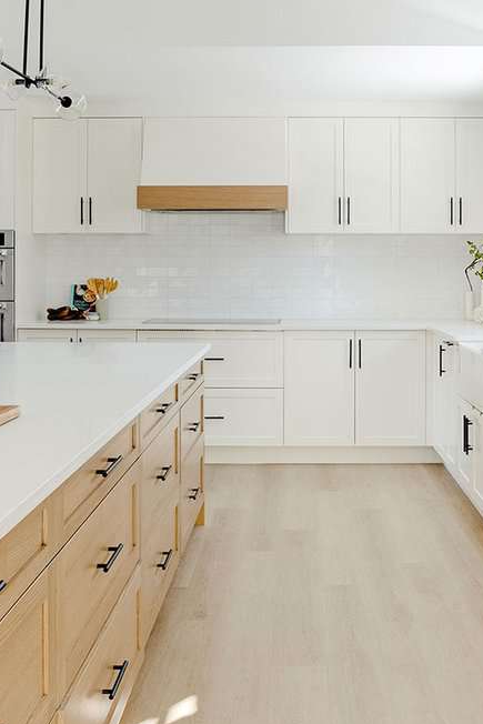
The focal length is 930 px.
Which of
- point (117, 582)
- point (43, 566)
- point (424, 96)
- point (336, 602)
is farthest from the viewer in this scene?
point (424, 96)

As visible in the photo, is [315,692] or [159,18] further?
[159,18]

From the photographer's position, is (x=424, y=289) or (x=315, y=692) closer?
(x=315, y=692)

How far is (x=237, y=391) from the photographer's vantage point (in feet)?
18.3

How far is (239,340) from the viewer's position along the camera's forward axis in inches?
219

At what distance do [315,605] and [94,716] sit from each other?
1435 millimetres

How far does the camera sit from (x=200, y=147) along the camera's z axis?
5731 millimetres

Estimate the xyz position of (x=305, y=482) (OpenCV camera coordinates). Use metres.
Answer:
(0.37, 0.67, 5.31)

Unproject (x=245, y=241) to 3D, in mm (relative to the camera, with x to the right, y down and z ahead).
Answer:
(31, -810, 6103)

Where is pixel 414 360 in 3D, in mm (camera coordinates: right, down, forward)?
(1036, -21, 5539)

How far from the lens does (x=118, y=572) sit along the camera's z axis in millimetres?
2409

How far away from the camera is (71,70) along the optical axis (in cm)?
489

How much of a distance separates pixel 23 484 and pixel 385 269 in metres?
4.80

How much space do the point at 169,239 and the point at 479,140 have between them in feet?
6.90

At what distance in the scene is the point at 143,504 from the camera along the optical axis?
109 inches

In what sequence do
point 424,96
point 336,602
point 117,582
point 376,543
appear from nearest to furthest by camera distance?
point 117,582
point 336,602
point 376,543
point 424,96

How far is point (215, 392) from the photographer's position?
5.58 metres

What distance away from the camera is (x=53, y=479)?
164 centimetres

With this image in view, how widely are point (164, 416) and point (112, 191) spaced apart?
2.94 metres

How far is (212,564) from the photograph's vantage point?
12.9 ft

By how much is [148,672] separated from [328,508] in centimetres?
200

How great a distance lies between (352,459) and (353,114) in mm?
2140

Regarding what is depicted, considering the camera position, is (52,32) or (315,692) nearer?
(315,692)
